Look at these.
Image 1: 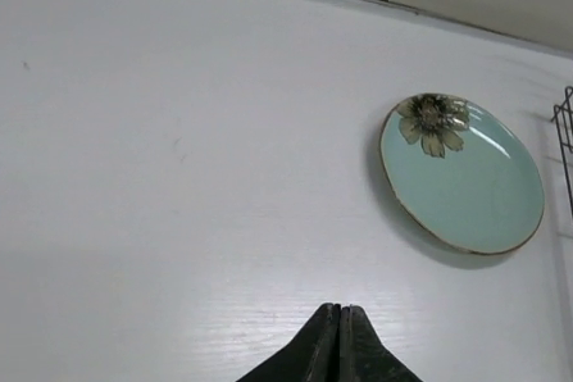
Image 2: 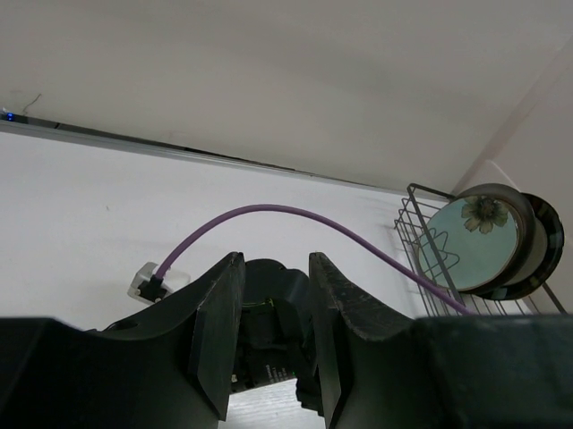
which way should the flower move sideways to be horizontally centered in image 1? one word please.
left
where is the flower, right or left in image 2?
right
